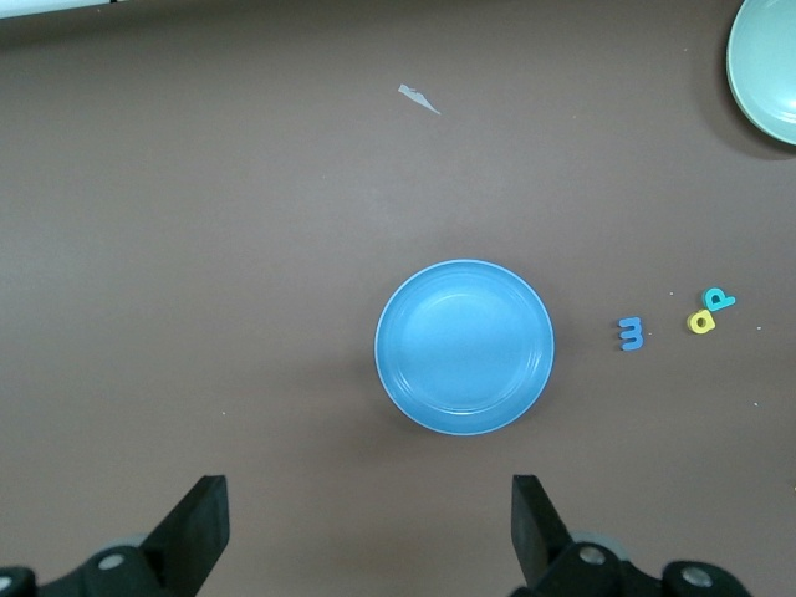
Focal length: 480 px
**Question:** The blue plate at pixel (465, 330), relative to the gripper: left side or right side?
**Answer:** right

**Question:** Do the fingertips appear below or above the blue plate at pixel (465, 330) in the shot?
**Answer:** below

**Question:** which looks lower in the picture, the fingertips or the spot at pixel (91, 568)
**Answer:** the spot at pixel (91, 568)

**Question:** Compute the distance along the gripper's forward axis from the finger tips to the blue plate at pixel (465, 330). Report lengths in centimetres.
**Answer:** approximately 38.5 cm

